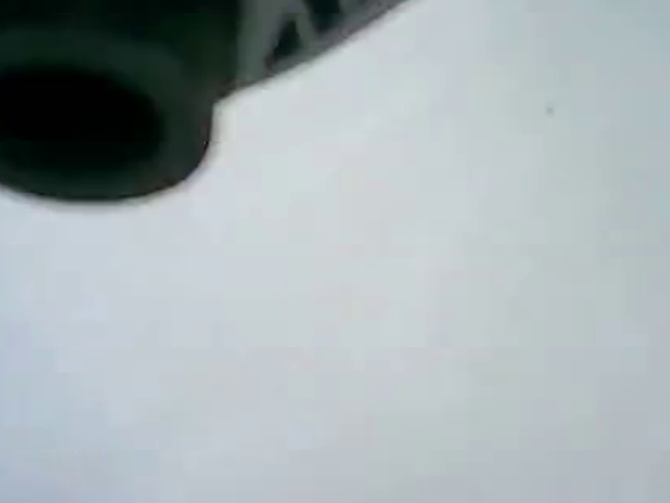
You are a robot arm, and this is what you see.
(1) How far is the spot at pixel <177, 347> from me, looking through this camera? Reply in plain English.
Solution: I'd estimate 23.5 cm.
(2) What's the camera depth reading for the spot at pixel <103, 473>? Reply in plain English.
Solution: Somewhere near 24.6 cm.
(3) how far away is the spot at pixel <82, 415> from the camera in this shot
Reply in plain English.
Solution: Roughly 24.1 cm.
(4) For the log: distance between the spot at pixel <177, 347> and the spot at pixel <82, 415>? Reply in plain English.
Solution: About 4.0 cm apart.
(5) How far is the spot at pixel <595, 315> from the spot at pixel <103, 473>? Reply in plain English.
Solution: Roughly 17.1 cm in a straight line.
